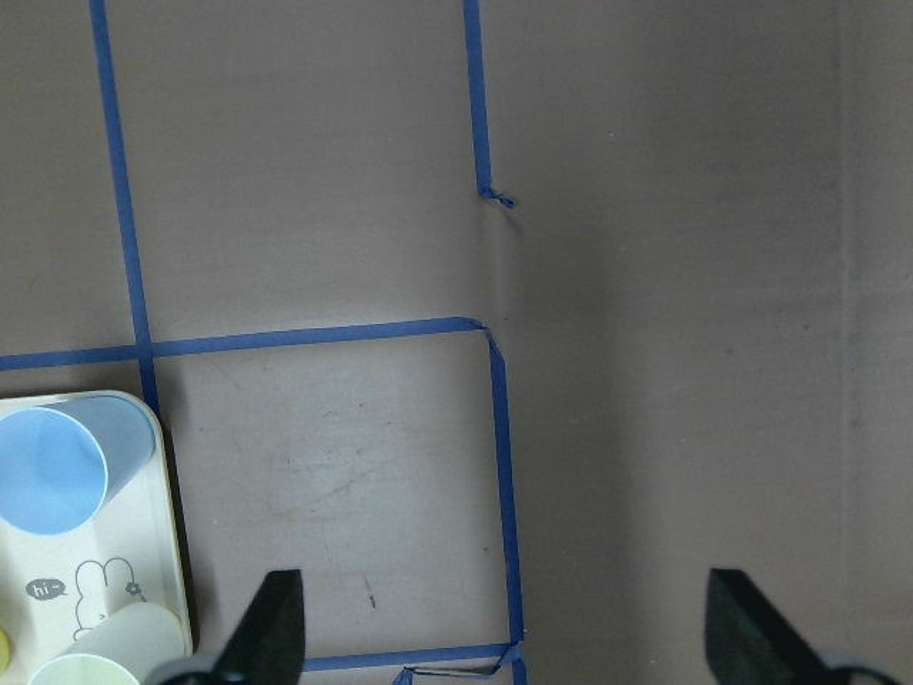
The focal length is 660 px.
My fingers vs the cup seen at (72, 453): how far apart, left to right? A rough figure will do.
Answer:
left by 279 millimetres
how much further forward from the fingertips to the cup seen at (72, 453)
A rough figure will do.
Answer:
284 millimetres
